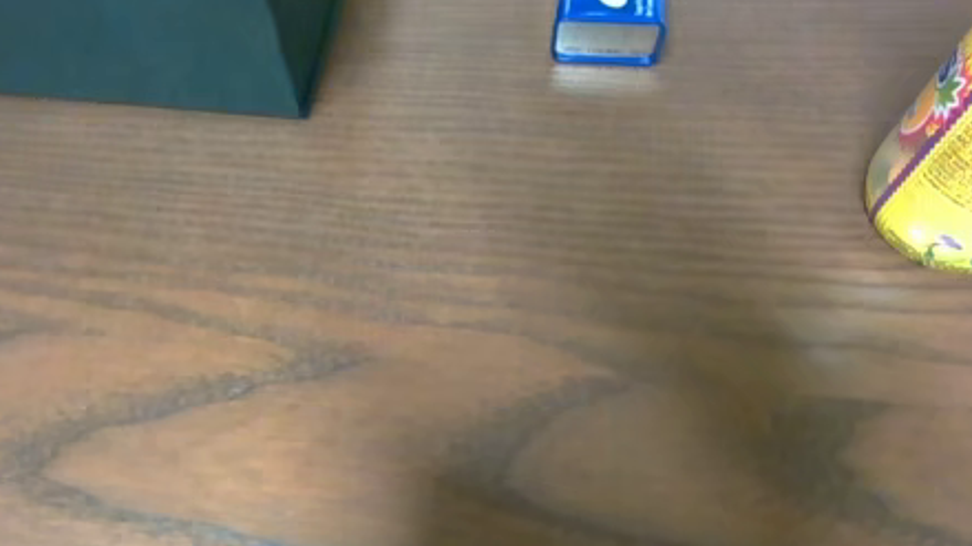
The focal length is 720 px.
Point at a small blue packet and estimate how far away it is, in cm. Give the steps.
Pixel: (608, 29)
Edge pixels: (555, 24), (663, 24)
Size in pixels = 663 - 555 = 108 px
Real size ≈ 3.7 cm
Depth = focal length × real size / size in pixels = 720 × 3.7 / 108 = 24.7 cm
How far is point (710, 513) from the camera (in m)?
0.20
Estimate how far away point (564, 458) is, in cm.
21.0
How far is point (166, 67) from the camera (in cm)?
24.2
